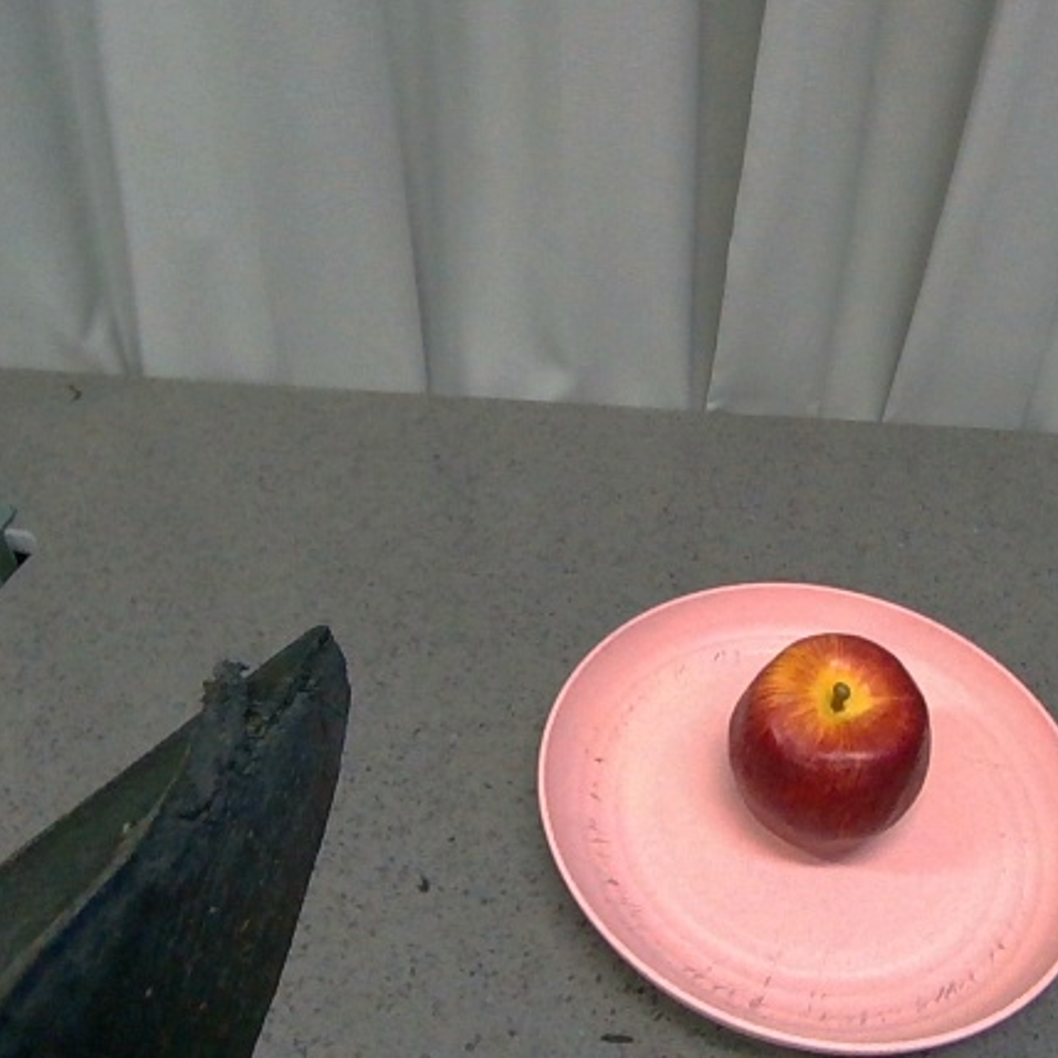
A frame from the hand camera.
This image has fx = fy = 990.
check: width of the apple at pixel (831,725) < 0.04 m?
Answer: no
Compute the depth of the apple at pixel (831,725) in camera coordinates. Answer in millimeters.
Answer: 370 mm
